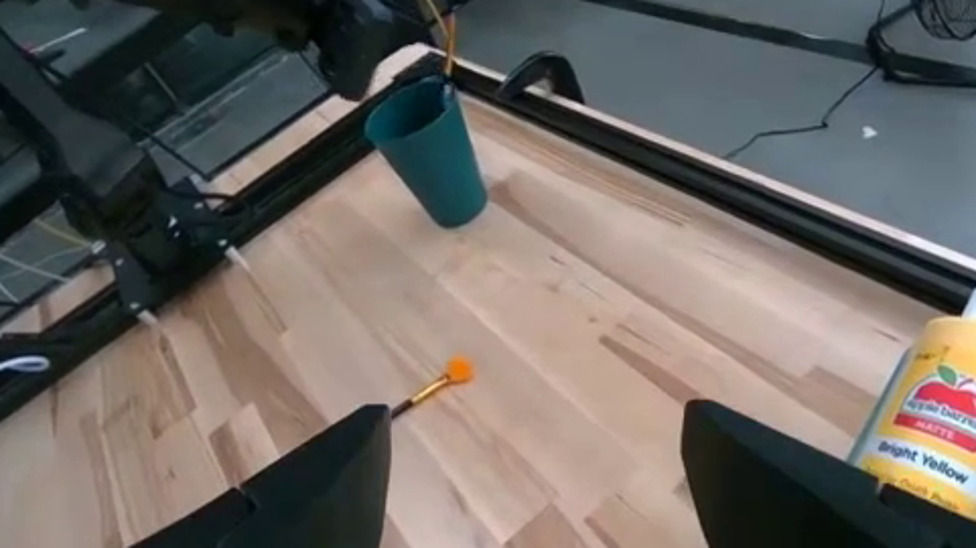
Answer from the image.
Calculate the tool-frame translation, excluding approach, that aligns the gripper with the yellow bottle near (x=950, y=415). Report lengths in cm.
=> The gripper should go 16.6 cm right and 6.8 cm down.
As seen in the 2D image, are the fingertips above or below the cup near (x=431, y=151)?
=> In the 2D image, the fingertips are below the cup near (x=431, y=151).
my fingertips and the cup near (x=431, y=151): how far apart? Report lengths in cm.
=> It's 44.0 cm.
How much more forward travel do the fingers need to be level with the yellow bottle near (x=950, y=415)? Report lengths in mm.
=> About 122 mm along the axis.
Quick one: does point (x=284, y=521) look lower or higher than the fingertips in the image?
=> Point (x=284, y=521) is lower in the image.
